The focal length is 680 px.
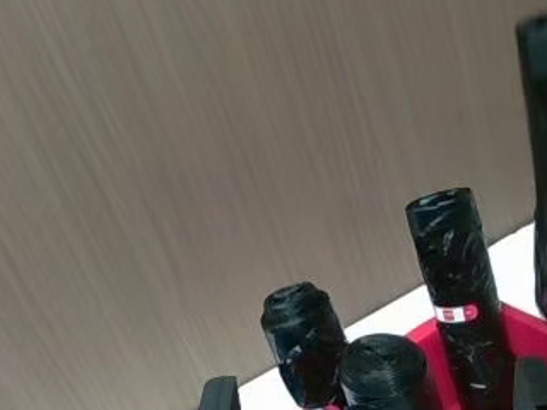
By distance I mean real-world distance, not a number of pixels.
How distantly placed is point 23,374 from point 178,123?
0.229 m

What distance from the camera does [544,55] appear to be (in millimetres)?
266

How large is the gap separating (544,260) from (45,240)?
14.55 inches

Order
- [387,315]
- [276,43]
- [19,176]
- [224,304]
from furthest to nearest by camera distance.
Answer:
[387,315] > [224,304] > [276,43] > [19,176]

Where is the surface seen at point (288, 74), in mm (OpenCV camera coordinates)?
(13, -111, 568)

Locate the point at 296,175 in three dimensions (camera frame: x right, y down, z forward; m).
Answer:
(0.021, -0.027, 0.593)

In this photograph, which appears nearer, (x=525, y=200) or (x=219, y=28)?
(x=219, y=28)

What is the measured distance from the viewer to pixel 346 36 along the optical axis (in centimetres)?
57.7

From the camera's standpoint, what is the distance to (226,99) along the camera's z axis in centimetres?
55.6

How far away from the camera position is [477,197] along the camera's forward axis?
2.185ft

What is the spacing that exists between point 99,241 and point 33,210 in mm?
55

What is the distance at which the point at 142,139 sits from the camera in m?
0.541

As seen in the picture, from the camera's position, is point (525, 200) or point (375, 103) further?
point (525, 200)

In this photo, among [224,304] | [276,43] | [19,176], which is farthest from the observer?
[224,304]

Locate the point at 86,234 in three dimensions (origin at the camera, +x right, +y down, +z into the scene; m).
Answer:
(-0.144, 0.022, 0.544)

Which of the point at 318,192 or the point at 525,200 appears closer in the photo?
the point at 318,192

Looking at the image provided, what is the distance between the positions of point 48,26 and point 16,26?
2.1cm

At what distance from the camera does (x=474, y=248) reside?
0.426 meters

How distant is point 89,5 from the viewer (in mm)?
506

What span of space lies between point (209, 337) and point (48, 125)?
0.222 meters

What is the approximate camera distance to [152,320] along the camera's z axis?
57.9 cm

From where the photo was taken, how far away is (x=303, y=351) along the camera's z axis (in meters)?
0.381

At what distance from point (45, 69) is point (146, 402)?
286mm
